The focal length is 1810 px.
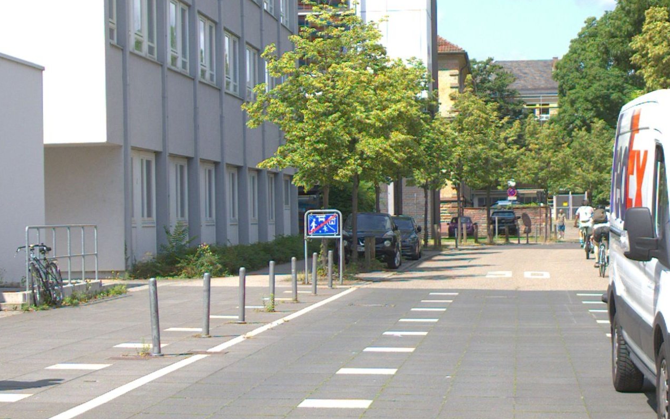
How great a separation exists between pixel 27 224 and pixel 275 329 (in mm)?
11638

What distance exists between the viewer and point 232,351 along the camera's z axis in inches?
774

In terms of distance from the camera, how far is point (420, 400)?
48.3 ft

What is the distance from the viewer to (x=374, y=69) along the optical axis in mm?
40275

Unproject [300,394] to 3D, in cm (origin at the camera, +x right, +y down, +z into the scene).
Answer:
(-28, 152, 1500)

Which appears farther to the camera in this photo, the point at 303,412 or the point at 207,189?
the point at 207,189

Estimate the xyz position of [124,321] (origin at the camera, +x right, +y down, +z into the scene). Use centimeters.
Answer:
(-285, 151, 2452)

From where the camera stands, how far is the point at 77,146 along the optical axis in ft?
139

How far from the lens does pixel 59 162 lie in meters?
36.2

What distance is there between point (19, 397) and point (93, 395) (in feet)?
1.96

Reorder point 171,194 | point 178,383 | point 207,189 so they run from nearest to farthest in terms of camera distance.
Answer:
point 178,383 < point 171,194 < point 207,189

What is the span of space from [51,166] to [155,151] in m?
9.55

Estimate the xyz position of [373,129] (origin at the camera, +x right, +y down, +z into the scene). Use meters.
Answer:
(1.02, -2.12, 48.42)

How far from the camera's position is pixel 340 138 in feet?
130

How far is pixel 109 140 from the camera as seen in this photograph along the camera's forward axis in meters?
40.7

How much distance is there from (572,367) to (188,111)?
3144 cm

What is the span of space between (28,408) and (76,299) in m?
15.1

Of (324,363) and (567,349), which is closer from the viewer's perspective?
(324,363)

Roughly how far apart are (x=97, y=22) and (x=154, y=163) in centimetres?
532

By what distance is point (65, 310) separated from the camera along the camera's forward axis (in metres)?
26.8

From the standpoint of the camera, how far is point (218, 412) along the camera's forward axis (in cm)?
1362

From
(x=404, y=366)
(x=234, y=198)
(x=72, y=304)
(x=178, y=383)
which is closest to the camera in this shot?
(x=178, y=383)

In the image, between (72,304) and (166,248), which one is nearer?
(72,304)
